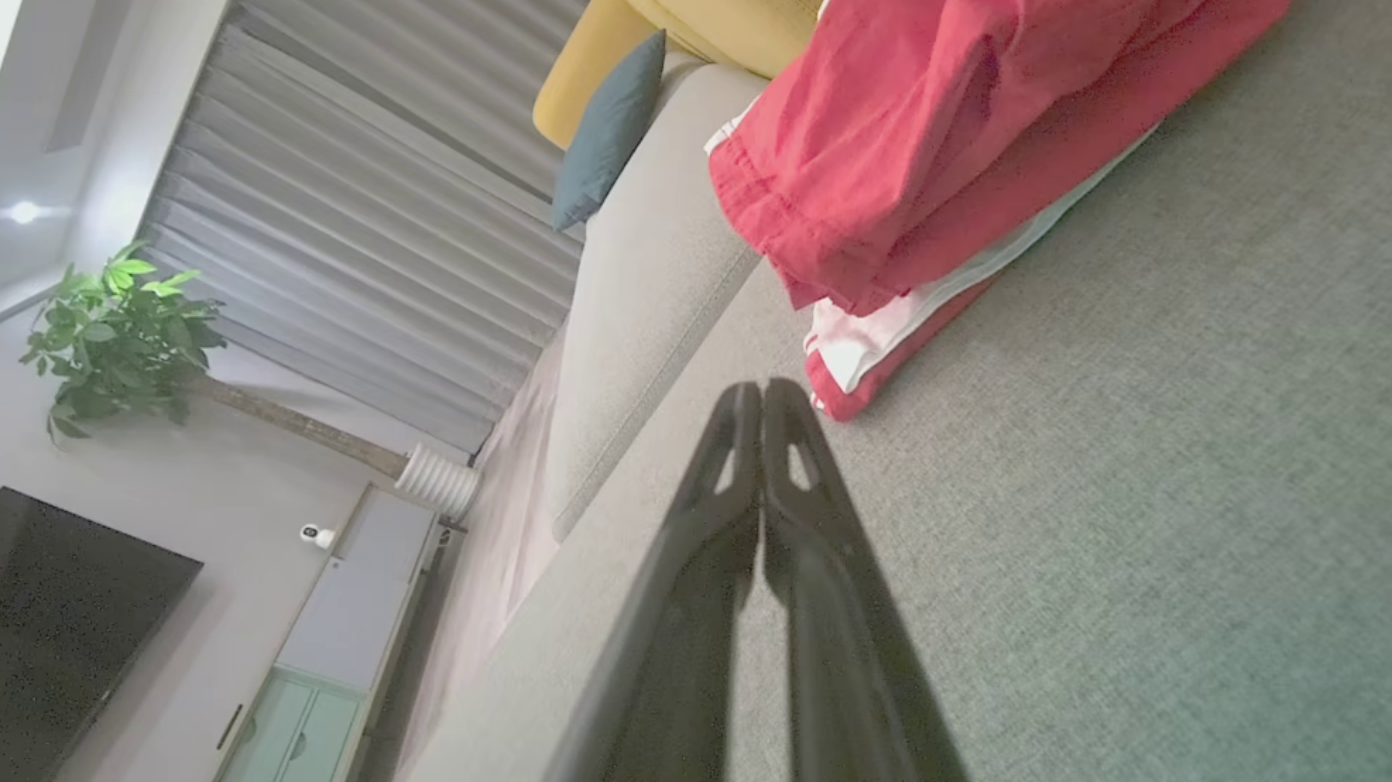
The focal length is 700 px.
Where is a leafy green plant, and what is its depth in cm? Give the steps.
Position in the image: (120, 342)
Edge pixels: (94, 273), (150, 415)
Span in pixels = sqrt((150 - 94)^2 + (415 - 273)^2) = 153 px
Actual span ≈ 66.3 cm
Depth = focal length * actual span / span in pixels = 700 * 66.3 / 153 = 303.3 cm
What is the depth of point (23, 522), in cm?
233.3
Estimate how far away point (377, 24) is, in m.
3.336
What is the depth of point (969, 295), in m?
0.232
